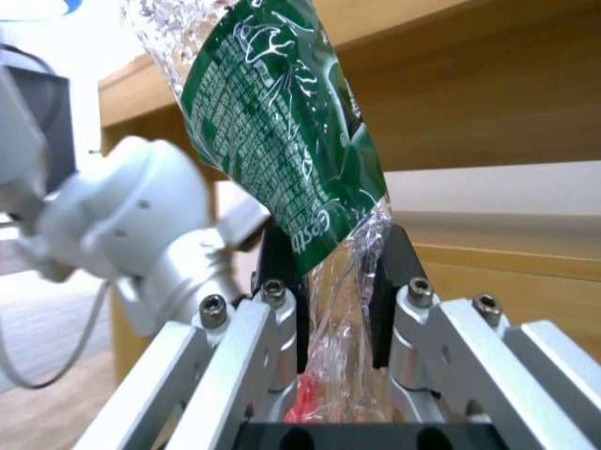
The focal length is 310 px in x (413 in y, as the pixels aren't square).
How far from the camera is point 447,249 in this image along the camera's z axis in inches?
13.99

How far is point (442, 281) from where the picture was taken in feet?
1.180

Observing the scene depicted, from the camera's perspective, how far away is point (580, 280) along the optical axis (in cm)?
29.0

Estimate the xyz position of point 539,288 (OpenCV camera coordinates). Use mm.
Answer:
(242, 48, 308)

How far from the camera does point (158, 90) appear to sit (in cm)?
61.4

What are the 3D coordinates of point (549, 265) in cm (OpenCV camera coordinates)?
(24.8, 2.9, 30.1)

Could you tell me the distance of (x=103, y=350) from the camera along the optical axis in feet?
4.022

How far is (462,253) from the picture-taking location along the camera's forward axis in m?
0.346

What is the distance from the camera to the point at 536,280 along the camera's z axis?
30.9cm

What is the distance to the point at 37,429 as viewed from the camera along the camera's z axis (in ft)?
2.768

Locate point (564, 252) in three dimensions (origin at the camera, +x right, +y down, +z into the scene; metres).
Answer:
(0.266, 0.020, 0.306)

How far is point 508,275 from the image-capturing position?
32.2 centimetres
